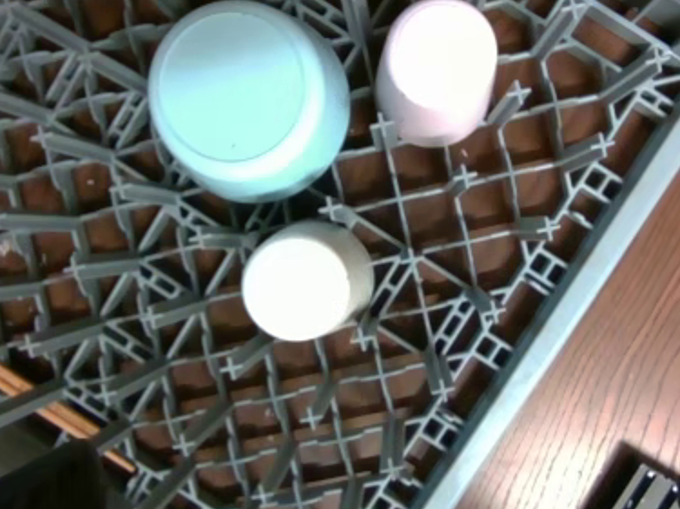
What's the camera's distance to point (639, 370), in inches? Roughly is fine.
I'd estimate 16 inches.
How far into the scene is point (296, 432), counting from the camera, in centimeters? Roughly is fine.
Somewhere near 42 centimeters.
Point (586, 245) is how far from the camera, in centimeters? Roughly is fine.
I'd say 39 centimeters.
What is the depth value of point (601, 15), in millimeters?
375 millimeters.
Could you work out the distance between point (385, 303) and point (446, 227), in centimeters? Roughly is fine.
Close to 7 centimeters.
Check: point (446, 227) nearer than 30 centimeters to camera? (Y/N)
N
